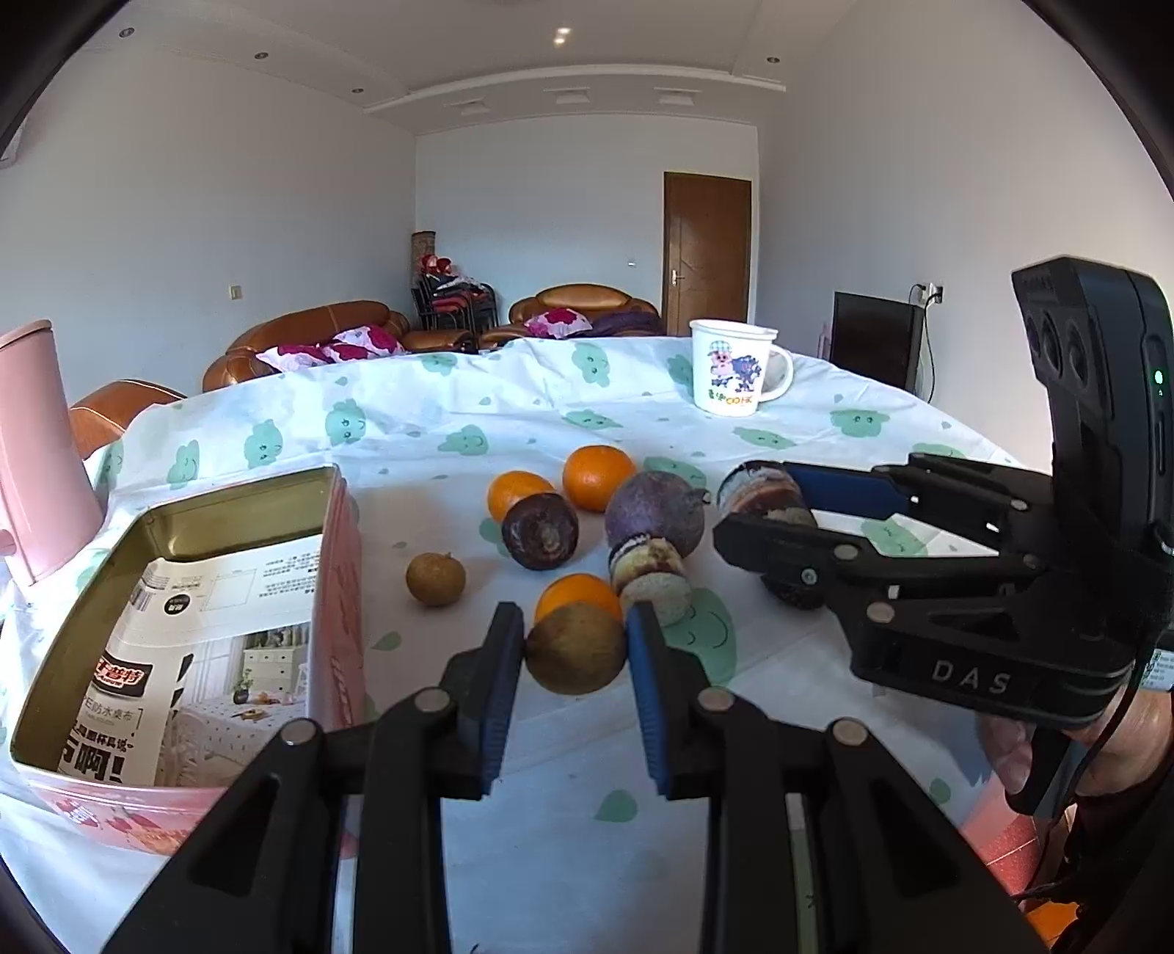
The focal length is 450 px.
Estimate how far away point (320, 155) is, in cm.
233.1
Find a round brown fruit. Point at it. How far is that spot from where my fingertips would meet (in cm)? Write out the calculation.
Where the fingertips would meet: at (573, 619), depth ≈ 13.1 cm
Round brown fruit: at (577, 650), depth ≈ 10.9 cm
Forward = object depth - fingertip depth = 10.9 - 13.1 = -2.2 cm
Right of the fingertips ≈ 0.1 cm
Down from the fingertips ≈ 0.3 cm
Straight-line distance = √(forward² + right² + down²) = √((-2.2)² + 0.1² + 0.3²) = 2.2 cm
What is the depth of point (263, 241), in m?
2.130
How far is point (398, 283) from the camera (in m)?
3.848
